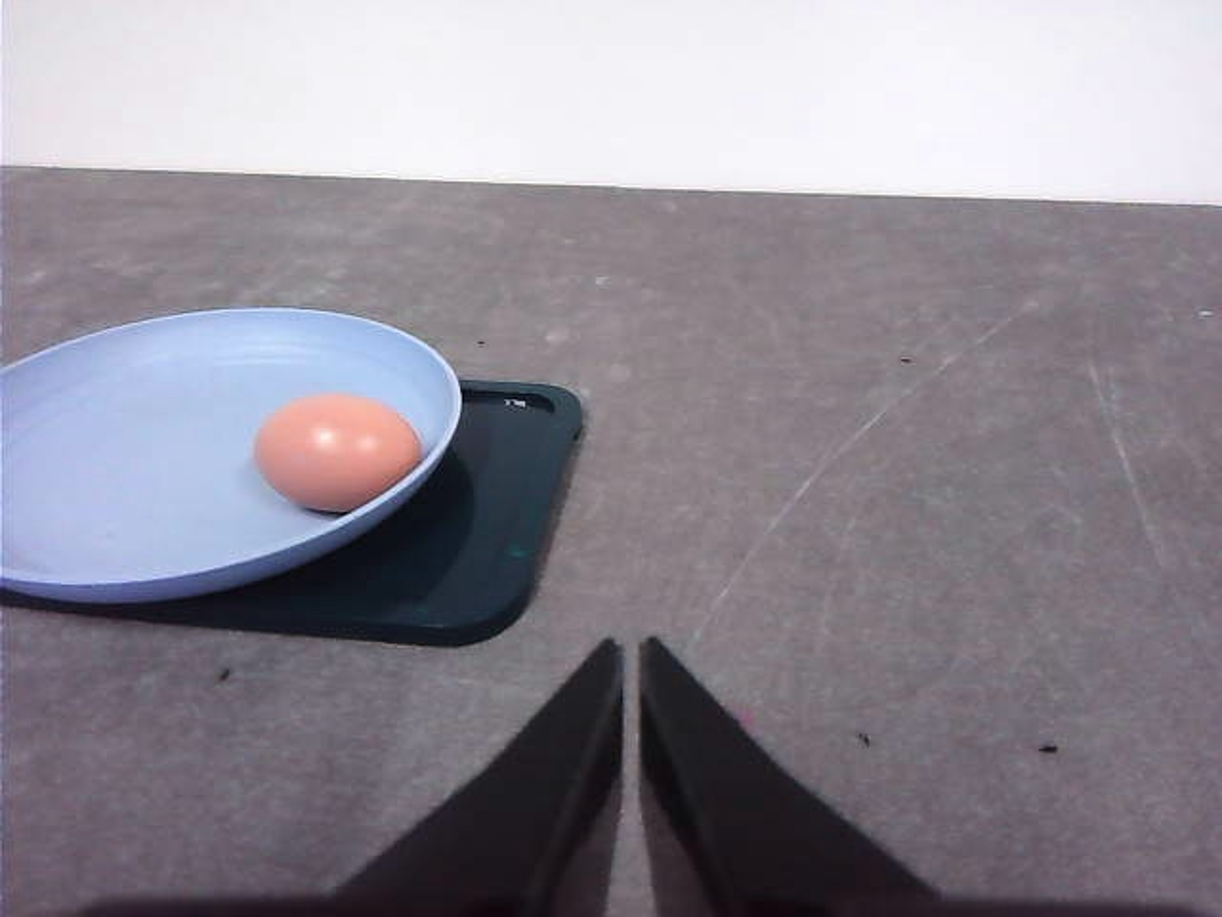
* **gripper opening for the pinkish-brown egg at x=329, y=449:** 2 inches
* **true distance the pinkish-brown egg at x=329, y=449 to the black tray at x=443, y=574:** 2 inches
